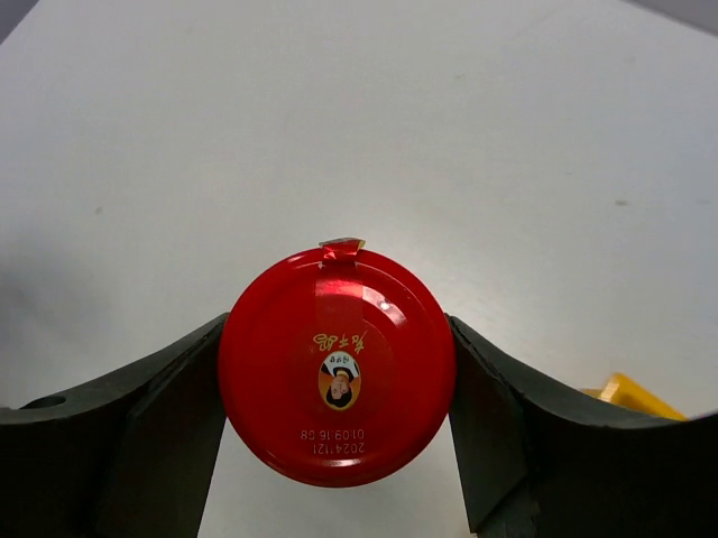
A gripper closing on the red cap at x=338, y=369 needs an opening of about 6.1 centimetres.
